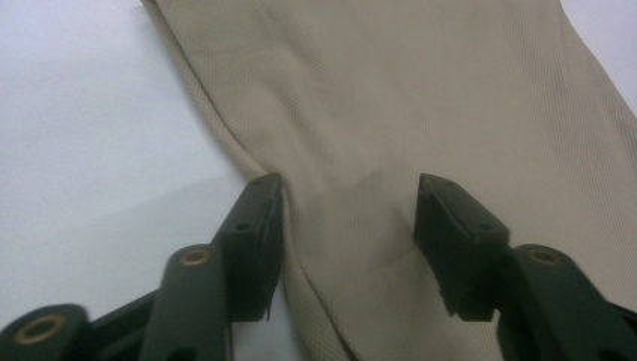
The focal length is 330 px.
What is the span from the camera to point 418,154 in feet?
0.35

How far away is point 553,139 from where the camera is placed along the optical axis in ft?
0.43

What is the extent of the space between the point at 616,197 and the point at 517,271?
0.10 m

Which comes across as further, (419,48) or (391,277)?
(419,48)

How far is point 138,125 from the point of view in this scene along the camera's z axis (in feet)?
0.35

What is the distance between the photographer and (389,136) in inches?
4.21

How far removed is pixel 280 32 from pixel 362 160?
5.1 cm

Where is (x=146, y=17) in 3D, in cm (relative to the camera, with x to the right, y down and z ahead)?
(-6.6, -6.3, 12.4)

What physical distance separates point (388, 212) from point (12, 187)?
107mm

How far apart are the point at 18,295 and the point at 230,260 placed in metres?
0.06

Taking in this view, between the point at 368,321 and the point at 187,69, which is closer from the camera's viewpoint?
the point at 368,321

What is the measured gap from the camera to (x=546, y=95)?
13.8 cm

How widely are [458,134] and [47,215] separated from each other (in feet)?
0.43

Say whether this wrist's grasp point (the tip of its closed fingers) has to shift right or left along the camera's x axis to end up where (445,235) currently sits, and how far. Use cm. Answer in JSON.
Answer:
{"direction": "right", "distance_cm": 2.0}

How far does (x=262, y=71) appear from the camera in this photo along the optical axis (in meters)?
0.10

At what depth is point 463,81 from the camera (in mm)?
130

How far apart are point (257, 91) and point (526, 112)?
0.11m

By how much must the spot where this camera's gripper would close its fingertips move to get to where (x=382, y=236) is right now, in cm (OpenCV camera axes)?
(0.8, 0.8, -2.1)

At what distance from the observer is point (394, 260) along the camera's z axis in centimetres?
9.0

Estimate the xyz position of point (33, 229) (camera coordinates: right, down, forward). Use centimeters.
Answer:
(-7.8, 1.3, 8.9)

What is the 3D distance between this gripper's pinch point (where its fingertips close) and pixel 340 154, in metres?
0.02

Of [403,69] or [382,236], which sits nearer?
[382,236]

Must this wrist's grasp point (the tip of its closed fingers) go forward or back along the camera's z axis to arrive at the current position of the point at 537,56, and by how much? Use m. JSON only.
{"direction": "forward", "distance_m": 0.029}

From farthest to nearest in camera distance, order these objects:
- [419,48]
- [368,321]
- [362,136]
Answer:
[419,48], [362,136], [368,321]

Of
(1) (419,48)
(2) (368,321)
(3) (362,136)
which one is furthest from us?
(1) (419,48)

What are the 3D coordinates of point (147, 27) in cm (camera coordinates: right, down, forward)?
(-6.5, -5.8, 12.2)

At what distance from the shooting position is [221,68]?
10.1 centimetres
